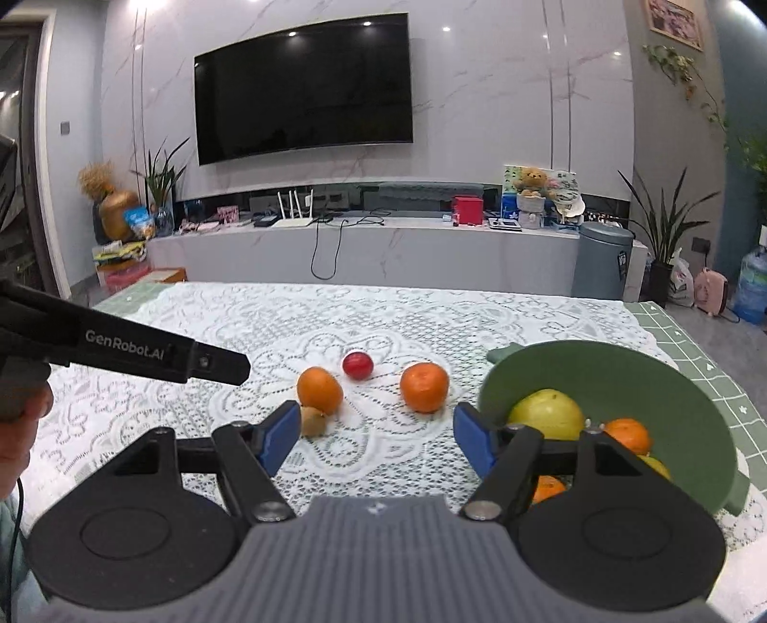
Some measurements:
Question: In a nearest-first ordering of the red fruit located at (358, 364) and the large yellow-green fruit located at (550, 411) by distance from the camera, would placing the large yellow-green fruit located at (550, 411) first be wrong or correct?
Answer: correct

Question: Putting the large yellow-green fruit located at (550, 411) and the red fruit located at (358, 364) in a lunchbox without changing their sideways order in the image, on which side does the red fruit located at (358, 364) end up: right or left?
Answer: left

Question: As a shutter curtain closes across the frame starting from the right, which is hidden last, the red fruit located at (358, 364) or the large yellow-green fruit located at (550, 411)?
Answer: the red fruit

Question: Would an on-camera flash light the large yellow-green fruit located at (550, 411) less strongly than the red fruit located at (358, 364)?
Answer: no

